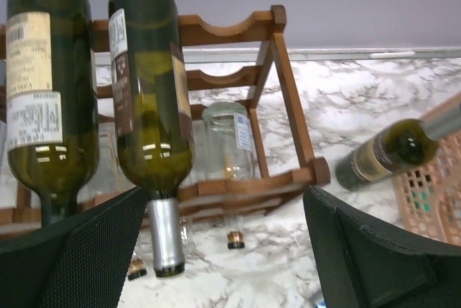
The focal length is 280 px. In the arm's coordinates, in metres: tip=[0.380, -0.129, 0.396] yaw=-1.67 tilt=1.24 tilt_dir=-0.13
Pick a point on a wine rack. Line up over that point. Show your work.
Wine rack: pixel (252, 196)
Going straight down, the gripper lands at: (210, 242)
Gap right in the image: about 0.040 m
Gap up in the image: about 0.033 m
Image right, in the arm's axes = (cos(yaw), sin(yaw)) = (cos(-1.67), sin(-1.67)) = (-0.099, -0.995)
Image up, in the arm's axes = (-sin(yaw), cos(yaw)) = (0.995, -0.099)
Move = gap right * image right + gap up * image up = 0.040 * (-0.099, -0.995) + 0.033 * (0.995, -0.099) = (0.029, -0.043) m
New position = tip + move = (0.380, -0.129) + (0.029, -0.043) = (0.409, -0.172) m
Distance to move = sqrt(0.029^2 + (-0.043)^2) = 0.052 m
Lined up to begin with (within 0.02 m)? 0.052 >= 0.02, so no
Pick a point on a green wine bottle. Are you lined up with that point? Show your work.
Green wine bottle: pixel (152, 115)
Going straight down, the gripper lands at: (210, 242)
Gap right in the image: about -0.060 m
Gap up in the image: about 0.089 m
Image right, in the arm's axes = (cos(yaw), sin(yaw)) = (cos(-1.67), sin(-1.67)) = (-0.099, -0.995)
Image up, in the arm's axes = (-sin(yaw), cos(yaw)) = (0.995, -0.099)
Move = gap right * image right + gap up * image up = -0.060 * (-0.099, -0.995) + 0.089 * (0.995, -0.099) = (0.094, 0.051) m
New position = tip + move = (0.380, -0.129) + (0.094, 0.051) = (0.474, -0.078) m
Distance to move = sqrt(0.094^2 + 0.051^2) = 0.107 m
Lined up (within 0.02 m)? 0.107 >= 0.02, so no
